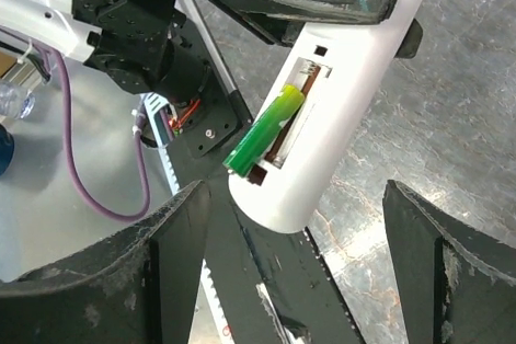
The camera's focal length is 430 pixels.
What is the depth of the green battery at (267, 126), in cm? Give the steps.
Real size ≈ 4.2 cm
Endpoints: (232, 172), (297, 88)
Size in the image = √((297 - 232)² + (172 - 88)²) = 106 px
Distance from the camera = focal length · real size / size in the image = 430 · 4.2 / 106 = 17.0 cm
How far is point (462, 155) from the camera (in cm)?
35.1
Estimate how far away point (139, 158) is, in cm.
52.2
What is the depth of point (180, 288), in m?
0.112
